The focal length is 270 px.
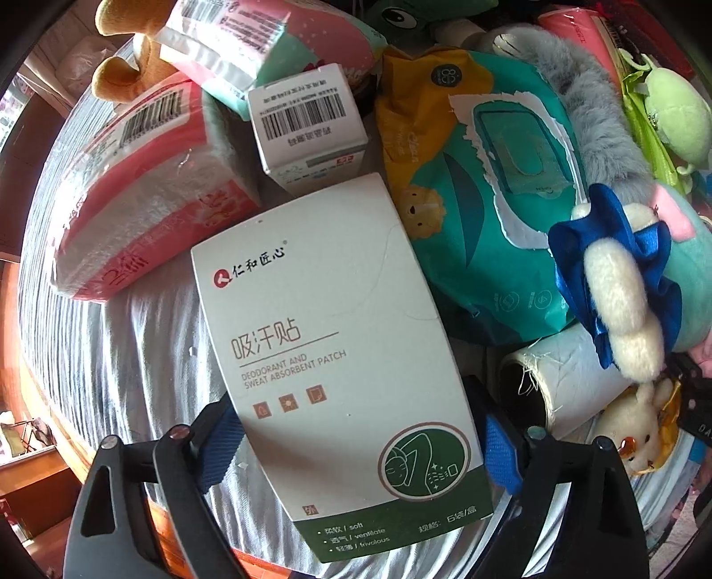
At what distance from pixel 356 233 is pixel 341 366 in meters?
0.04

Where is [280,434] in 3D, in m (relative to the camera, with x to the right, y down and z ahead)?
(-0.026, 0.047, 0.086)

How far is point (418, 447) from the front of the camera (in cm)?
8.3

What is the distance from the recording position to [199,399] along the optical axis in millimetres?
148

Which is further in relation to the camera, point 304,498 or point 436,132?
point 436,132

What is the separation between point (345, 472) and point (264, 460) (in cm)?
3.1

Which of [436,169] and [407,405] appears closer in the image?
[407,405]

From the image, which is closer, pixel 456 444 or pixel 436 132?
pixel 456 444

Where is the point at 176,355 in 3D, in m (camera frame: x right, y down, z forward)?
(-0.118, 0.036, 0.152)

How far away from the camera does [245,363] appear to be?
0.09m

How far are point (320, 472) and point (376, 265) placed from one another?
76 millimetres

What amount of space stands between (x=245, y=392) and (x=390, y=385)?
0.166ft

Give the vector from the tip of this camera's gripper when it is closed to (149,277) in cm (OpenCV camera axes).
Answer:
(-14.6, -5.2, 2.5)

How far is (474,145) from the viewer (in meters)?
0.10

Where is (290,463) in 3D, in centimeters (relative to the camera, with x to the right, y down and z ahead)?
(-2.4, 5.8, 8.5)

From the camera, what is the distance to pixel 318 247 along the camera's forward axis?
3.55 inches

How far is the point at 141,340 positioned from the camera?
0.15 meters

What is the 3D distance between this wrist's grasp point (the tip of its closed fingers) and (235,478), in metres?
0.12

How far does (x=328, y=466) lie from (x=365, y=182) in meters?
0.10

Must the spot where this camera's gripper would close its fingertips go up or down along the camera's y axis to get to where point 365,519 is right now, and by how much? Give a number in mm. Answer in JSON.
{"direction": "down", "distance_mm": 49}

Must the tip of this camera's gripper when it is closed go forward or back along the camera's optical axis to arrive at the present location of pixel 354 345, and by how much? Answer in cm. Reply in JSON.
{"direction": "back", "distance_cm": 4.3}

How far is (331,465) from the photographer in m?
0.09

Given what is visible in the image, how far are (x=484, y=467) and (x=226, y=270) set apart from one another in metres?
0.12

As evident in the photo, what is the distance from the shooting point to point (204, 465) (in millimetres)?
62

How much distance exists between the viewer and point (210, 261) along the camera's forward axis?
93mm
